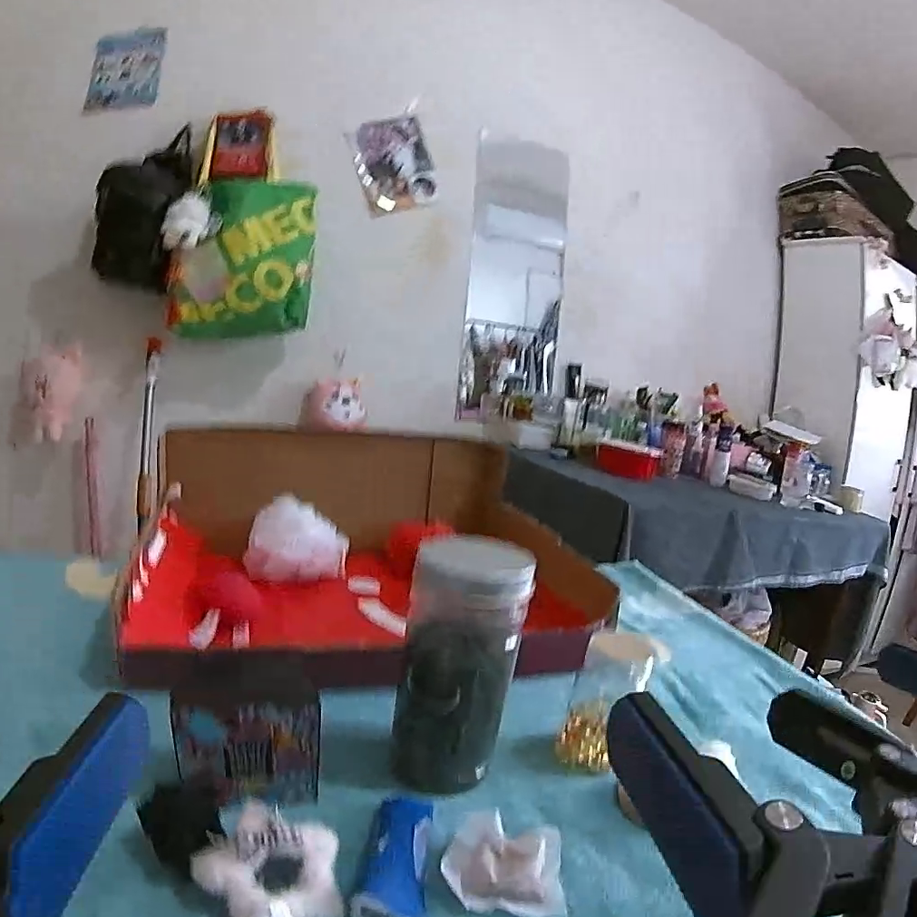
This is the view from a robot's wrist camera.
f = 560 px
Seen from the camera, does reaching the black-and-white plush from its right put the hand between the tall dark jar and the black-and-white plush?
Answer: Yes.
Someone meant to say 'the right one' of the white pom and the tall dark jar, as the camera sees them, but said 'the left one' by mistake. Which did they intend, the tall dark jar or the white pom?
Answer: The tall dark jar.
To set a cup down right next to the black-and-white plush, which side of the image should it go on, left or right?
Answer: Left.
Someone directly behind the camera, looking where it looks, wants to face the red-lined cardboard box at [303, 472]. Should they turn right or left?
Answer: Left.
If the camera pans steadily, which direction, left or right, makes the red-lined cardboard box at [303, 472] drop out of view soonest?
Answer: Right.
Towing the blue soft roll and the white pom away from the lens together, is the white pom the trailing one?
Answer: No.
